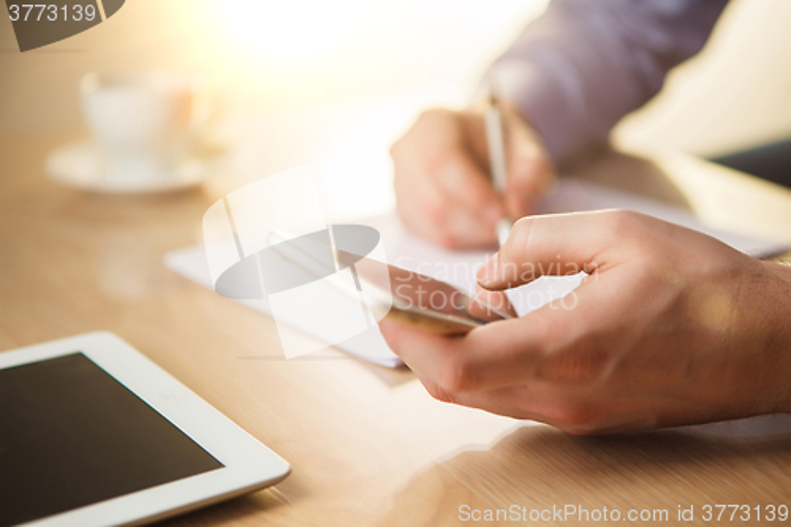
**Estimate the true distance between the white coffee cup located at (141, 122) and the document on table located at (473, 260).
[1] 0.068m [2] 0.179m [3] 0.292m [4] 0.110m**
[3] 0.292m

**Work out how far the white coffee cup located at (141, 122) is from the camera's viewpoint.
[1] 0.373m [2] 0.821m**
[2] 0.821m

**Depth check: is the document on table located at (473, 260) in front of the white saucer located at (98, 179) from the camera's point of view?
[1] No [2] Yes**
[2] Yes

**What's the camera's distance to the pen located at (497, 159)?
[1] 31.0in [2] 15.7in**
[1] 31.0in

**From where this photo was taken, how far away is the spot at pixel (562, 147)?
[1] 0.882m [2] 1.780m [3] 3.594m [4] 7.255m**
[1] 0.882m

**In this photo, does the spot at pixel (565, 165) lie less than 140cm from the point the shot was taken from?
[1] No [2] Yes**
[2] Yes

